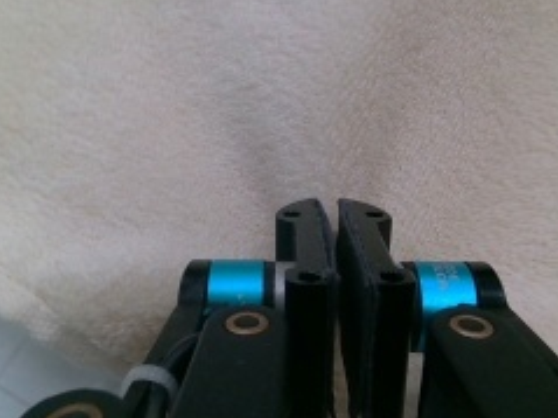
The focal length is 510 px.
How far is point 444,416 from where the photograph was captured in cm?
6.9

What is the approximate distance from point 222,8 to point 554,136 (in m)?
0.10

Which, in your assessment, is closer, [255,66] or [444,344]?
[444,344]

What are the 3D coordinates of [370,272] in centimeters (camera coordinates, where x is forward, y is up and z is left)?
(8.0, -1.0, -1.4)

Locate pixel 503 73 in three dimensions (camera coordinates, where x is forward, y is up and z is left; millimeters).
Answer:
(142, 38, -63)

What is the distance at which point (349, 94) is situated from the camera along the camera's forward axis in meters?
0.13

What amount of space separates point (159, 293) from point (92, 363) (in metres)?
0.02

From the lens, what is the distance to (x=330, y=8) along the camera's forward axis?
147 millimetres

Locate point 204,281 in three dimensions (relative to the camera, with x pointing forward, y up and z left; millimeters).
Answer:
(84, -12, 12)

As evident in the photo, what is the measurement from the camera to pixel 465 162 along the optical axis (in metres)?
0.12

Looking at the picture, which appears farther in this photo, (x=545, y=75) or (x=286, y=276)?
(x=545, y=75)

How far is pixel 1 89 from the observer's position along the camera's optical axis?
12.8 centimetres

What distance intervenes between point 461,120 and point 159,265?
0.08 m

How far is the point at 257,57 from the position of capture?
5.33 inches

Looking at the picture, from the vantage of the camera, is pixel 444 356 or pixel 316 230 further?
pixel 316 230

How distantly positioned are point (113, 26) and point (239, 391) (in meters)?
0.12

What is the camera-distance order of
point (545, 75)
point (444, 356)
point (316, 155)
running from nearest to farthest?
point (444, 356), point (316, 155), point (545, 75)

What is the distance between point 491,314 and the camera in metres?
0.07

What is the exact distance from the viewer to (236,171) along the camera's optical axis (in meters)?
0.12

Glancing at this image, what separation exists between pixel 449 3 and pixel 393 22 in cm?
2.2

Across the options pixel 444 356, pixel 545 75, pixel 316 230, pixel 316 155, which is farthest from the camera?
pixel 545 75

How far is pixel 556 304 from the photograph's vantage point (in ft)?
0.34
